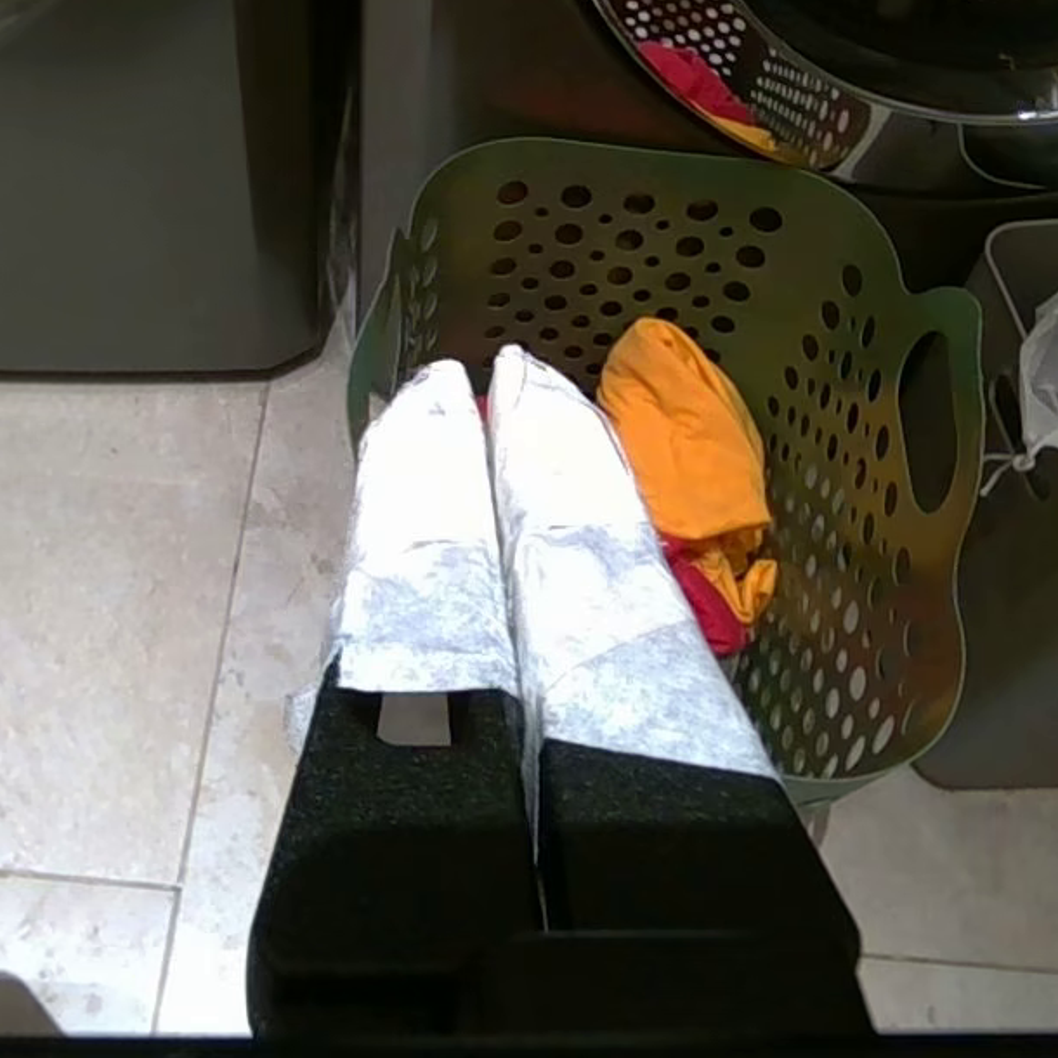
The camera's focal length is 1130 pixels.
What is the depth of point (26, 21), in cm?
65.9
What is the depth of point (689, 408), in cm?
73.8
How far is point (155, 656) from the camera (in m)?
0.807
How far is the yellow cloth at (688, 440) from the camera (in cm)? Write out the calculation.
Actual size ~ 20.3 cm
Opposite edges: (637, 323), (762, 607)
Size in pixels = sqrt((762 - 637)**2 + (607 - 323)**2) = 310 px
Distance = focal length * actual size / size in pixels = 1130 * 20.3 / 310 = 74.0 cm
